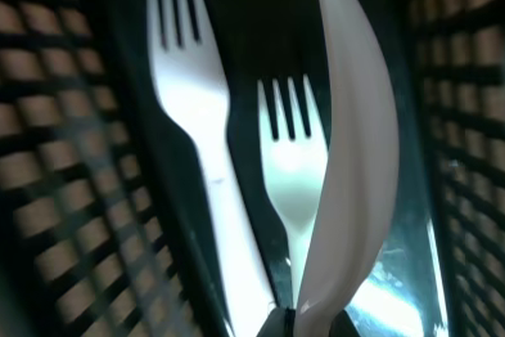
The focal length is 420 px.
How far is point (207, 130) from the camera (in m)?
0.167
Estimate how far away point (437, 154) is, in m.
0.159
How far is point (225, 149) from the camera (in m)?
0.169
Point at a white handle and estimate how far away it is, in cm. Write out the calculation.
Location: (247, 292)
Edges: (218, 251), (256, 243)
Apparent span = √((256 - 218)² + (251 - 243)²) = 39 px
True span ≈ 1.7 cm
Depth = focal length × true span / apparent span = 420 × 1.7 / 39 = 18.3 cm
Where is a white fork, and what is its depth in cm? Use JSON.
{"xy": [293, 157], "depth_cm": 16.5}
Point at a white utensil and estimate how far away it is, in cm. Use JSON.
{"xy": [188, 68], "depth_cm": 15.9}
